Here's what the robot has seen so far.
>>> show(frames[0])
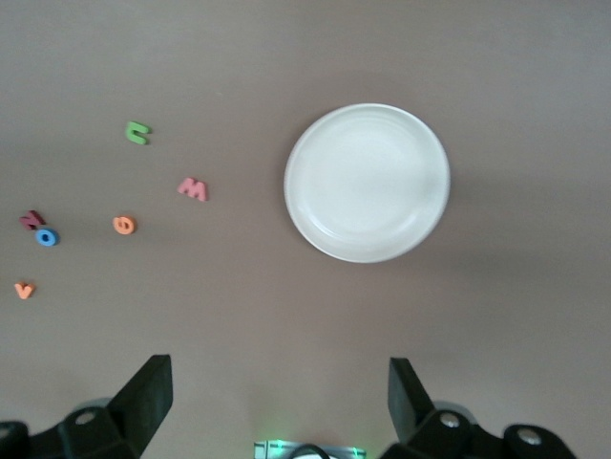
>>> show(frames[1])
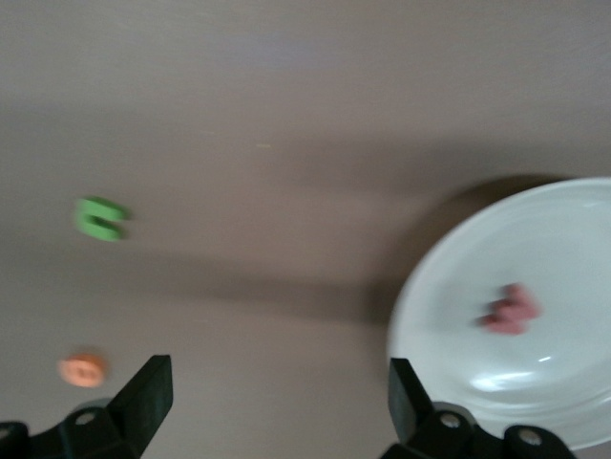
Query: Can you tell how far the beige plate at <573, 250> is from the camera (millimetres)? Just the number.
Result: 224
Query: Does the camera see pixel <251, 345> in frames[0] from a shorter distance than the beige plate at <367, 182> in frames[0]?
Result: No
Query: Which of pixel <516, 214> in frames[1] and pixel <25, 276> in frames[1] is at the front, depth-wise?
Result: pixel <516, 214> in frames[1]
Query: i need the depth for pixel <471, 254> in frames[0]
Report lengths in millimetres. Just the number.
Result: 506
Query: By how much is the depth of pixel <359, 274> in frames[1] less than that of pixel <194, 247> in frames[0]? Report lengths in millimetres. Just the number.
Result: 273
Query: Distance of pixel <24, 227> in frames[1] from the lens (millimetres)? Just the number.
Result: 240
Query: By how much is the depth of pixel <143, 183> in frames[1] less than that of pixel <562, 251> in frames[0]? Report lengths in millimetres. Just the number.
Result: 274
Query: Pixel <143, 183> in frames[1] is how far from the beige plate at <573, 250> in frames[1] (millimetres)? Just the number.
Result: 267
